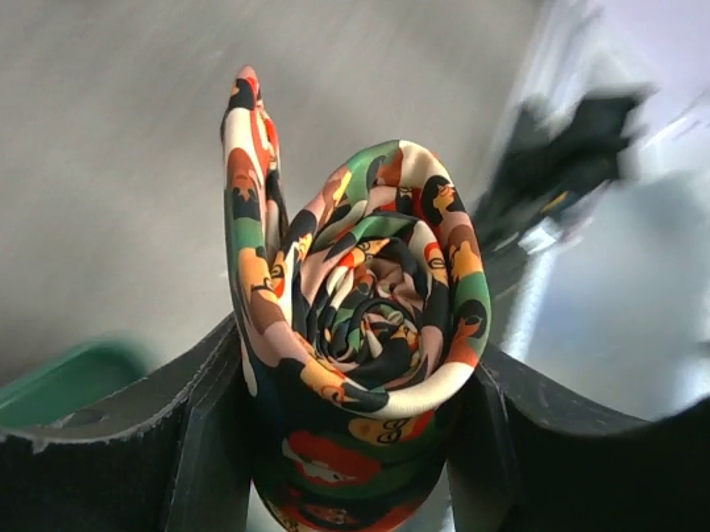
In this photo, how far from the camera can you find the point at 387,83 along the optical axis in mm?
499

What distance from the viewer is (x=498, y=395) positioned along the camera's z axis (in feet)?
0.27

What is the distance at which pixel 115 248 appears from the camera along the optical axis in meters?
0.36

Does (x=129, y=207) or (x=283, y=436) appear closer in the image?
(x=283, y=436)

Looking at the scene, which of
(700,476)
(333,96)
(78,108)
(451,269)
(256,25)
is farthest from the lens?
(333,96)

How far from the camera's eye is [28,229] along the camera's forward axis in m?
0.33

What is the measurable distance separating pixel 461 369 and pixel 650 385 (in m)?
0.71

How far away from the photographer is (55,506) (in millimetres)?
47

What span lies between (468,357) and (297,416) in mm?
33

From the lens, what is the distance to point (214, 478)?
0.09 metres

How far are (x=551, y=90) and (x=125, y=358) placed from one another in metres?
0.57

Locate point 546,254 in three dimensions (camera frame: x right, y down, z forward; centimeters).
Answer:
(22.1, -1.3, 59.3)

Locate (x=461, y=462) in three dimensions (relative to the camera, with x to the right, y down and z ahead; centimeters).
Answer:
(2.0, 3.7, 9.7)

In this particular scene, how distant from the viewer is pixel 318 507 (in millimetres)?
102

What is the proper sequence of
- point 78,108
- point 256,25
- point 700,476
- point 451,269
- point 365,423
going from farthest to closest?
point 256,25
point 78,108
point 451,269
point 365,423
point 700,476

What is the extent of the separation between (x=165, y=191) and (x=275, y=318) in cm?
33.0

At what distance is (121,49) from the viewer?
373 mm

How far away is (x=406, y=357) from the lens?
107 millimetres

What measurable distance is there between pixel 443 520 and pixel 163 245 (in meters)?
0.35

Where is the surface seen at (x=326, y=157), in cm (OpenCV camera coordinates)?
(-2.5, -9.6, 45.5)

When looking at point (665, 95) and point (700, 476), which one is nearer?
point (700, 476)

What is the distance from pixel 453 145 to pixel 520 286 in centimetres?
17.0

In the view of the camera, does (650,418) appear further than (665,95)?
No
